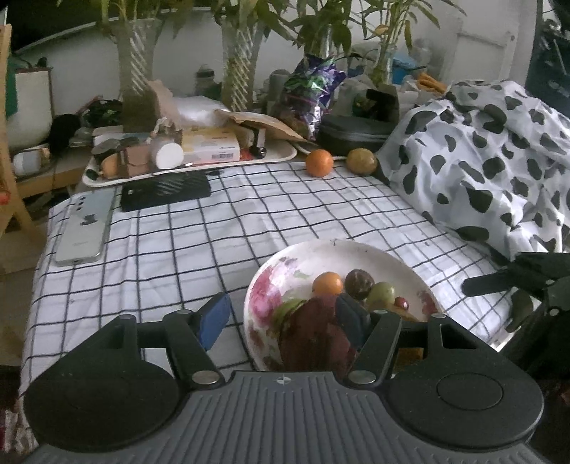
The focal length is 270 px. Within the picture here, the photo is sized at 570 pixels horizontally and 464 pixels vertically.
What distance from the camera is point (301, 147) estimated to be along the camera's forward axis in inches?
21.78

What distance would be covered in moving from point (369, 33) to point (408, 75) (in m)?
0.48

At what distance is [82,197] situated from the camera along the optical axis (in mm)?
346

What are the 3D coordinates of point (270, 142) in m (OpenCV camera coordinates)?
(-0.027, -0.210, 0.561)

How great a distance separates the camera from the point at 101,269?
0.26m

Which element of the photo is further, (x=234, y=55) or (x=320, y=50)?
(x=320, y=50)

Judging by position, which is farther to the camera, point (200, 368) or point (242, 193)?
point (242, 193)

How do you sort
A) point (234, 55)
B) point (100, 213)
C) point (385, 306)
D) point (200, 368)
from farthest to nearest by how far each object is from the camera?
point (234, 55) > point (100, 213) > point (385, 306) > point (200, 368)

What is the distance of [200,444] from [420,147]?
566 millimetres

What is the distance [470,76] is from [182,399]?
146.2cm

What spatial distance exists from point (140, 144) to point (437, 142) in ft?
1.98

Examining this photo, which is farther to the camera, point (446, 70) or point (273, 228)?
point (446, 70)

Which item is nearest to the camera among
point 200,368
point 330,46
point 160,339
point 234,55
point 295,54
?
point 200,368

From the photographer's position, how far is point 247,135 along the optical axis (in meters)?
0.52

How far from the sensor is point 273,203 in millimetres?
402

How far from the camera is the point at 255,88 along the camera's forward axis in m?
0.88

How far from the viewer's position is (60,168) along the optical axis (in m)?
0.57

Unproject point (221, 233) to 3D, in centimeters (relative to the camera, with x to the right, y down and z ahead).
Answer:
(-8.0, -0.5, 33.6)

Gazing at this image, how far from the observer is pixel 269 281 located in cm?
26.1

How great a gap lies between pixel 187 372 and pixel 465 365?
0.08 metres

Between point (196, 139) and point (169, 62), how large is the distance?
2.028 feet

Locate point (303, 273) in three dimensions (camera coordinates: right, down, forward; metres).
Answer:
(0.022, 0.040, 0.287)

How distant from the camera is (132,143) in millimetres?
396
